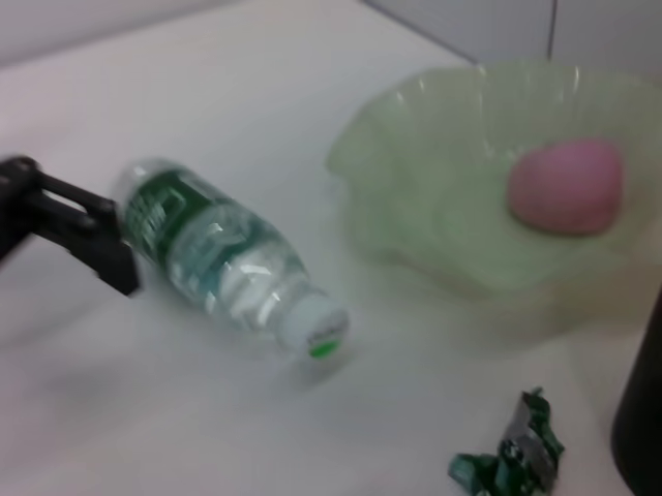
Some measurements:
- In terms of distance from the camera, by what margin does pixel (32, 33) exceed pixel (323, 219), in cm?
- about 25.3 cm
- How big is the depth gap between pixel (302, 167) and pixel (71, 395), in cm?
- about 13.8 cm
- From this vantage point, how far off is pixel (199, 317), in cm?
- about 36.3 cm
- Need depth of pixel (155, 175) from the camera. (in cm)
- about 37.1 cm
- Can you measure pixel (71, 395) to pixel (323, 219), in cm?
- about 18.4 cm
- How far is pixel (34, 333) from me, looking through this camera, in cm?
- about 36.8 cm
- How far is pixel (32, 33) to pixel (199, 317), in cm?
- about 47.8 cm
